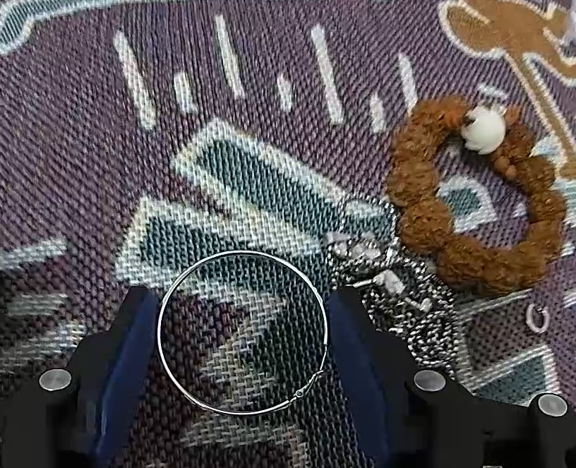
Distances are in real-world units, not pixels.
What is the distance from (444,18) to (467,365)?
19.8 centimetres

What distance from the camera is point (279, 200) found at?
0.156 metres

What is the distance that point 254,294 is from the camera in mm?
140

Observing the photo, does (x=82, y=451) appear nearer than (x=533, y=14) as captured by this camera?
Yes

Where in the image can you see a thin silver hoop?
[243,253]

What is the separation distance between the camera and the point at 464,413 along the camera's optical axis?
70 mm

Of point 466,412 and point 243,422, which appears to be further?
point 243,422

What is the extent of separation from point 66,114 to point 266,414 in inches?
5.31

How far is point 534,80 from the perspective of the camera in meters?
0.225

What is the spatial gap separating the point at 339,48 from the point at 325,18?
0.023 m

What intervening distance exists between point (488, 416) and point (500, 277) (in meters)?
0.082

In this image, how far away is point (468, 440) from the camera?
63 millimetres

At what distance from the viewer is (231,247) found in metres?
0.146

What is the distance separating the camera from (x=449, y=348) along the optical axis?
0.470ft

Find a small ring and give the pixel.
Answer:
(538, 318)

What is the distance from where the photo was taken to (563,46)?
0.255 meters

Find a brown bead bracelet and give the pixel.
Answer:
[413,181]

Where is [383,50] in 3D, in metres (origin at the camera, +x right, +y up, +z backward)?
(0.051, 0.092, -0.204)

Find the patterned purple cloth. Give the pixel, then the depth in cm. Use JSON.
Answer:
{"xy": [25, 131], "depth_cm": 14.6}

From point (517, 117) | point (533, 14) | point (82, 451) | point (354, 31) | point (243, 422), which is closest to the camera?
point (82, 451)

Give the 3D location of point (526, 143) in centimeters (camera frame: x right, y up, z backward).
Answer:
(11.1, 3.8, -17.6)
